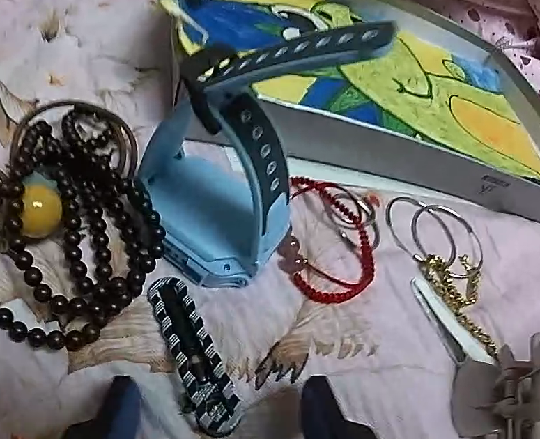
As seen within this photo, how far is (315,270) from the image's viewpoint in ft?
0.544

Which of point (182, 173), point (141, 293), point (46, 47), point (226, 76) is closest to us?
point (226, 76)

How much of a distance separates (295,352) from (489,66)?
0.444 m

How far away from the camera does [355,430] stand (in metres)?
0.091

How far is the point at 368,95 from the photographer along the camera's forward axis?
0.926 ft

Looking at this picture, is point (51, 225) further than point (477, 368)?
No

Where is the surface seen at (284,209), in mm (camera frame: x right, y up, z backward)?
(5, 3, -144)

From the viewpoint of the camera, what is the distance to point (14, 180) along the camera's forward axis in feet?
0.397

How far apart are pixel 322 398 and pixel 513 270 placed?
6.90 inches

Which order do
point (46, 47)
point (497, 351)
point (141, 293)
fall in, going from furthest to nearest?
1. point (46, 47)
2. point (497, 351)
3. point (141, 293)

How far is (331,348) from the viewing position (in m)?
0.143

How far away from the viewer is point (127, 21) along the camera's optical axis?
0.254m

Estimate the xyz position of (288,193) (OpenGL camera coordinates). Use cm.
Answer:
(0.6, 0.9, -14.2)

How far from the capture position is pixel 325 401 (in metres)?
0.105

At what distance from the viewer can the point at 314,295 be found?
6.17 inches

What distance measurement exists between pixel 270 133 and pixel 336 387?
8.3 centimetres

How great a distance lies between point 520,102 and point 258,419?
42.9 centimetres

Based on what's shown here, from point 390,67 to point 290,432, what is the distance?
0.982 ft

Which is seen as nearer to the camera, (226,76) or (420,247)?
(226,76)

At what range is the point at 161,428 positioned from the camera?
10.8 cm

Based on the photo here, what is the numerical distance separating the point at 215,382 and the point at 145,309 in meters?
0.033

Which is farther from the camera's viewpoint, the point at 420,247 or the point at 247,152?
the point at 420,247

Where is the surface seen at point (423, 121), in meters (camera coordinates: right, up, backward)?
(0.111, 0.072, -0.290)
